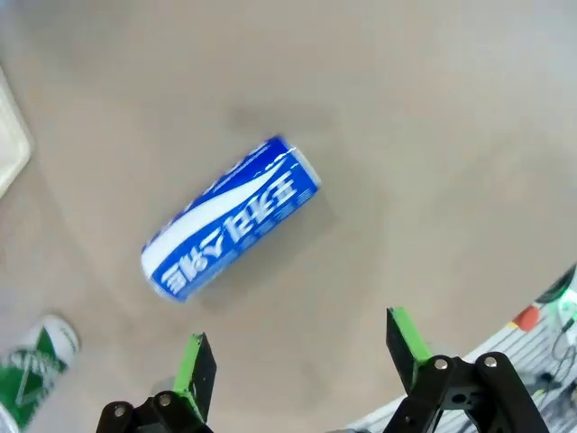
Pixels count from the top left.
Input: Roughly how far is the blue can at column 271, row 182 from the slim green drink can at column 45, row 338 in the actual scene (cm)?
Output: 26.6 cm
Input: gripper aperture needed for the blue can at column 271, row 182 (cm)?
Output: 4.8 cm
